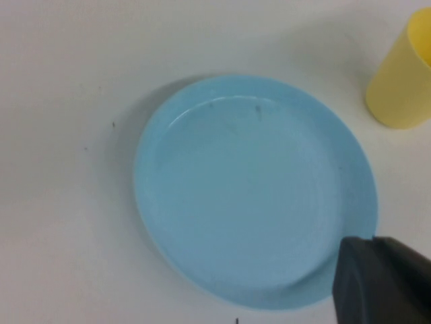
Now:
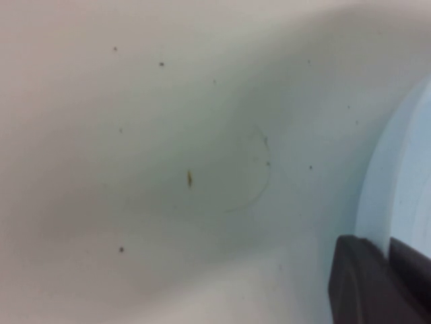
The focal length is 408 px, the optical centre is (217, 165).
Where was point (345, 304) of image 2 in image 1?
on the gripper
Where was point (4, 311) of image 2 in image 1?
[56, 192]
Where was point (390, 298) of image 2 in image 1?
on the gripper
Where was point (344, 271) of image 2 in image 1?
on the gripper
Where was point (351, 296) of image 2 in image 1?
on the gripper
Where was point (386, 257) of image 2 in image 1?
on the gripper
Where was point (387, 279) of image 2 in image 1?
on the gripper
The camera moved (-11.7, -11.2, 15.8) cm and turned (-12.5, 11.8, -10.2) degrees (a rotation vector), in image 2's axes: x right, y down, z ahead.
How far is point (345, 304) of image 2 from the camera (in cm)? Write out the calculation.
In image 1: it moves with the camera, so can't triangulate
Estimated depth ≈ 10.4 cm
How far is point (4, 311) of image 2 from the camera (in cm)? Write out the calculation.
In image 1: (56, 192)
Lens distortion: small
With the camera's turn undone = (56, 192) rotated by (12.5, -11.8, 10.2) degrees = (-50, 59)
Disparity in y = 59 - 311 = -252 px
Pixels from centre = 59 - 165 = -106 px
Depth = (focal length × move down - pixels from centre × move ahead) / disparity = (408 × (-11.2) - (-106) × 15.8) / (-252) = (-4569.6 - (-1674.8)) / (-252) = -2894.8 / (-252) = 11.5 cm
